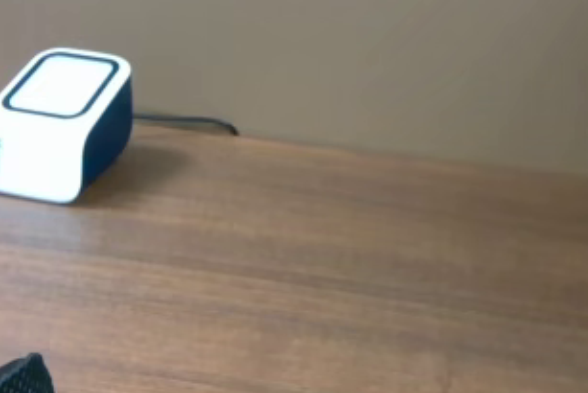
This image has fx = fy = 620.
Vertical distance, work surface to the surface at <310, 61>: 86 mm
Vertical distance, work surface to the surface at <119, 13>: 111 mm
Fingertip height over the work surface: 187 mm
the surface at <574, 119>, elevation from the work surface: 60 mm
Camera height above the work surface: 258 mm
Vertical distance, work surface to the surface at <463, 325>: 0 mm
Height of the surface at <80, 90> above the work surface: 74 mm
